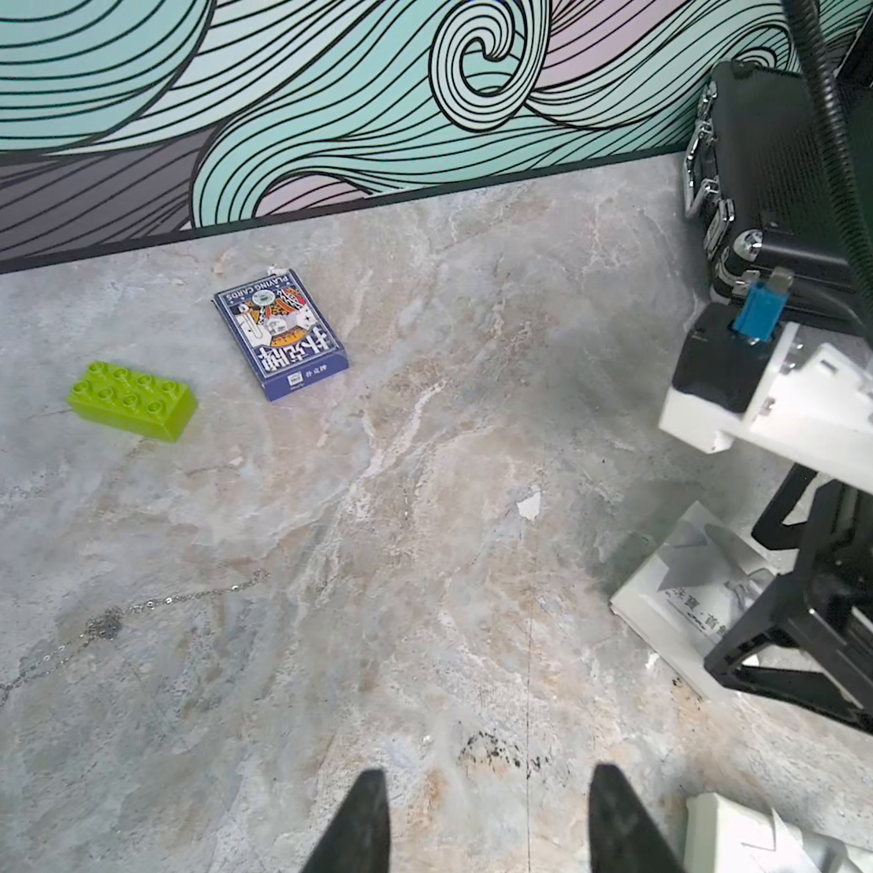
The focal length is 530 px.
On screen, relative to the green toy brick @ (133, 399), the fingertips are lower.
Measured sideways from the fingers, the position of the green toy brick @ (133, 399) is 22.1 centimeters left.
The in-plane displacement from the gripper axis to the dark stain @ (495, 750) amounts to 0.4 centimeters right and 15.1 centimeters down.
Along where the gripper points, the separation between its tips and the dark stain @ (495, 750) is 12.4 centimeters.
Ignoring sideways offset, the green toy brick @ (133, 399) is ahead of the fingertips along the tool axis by 25.5 centimeters.
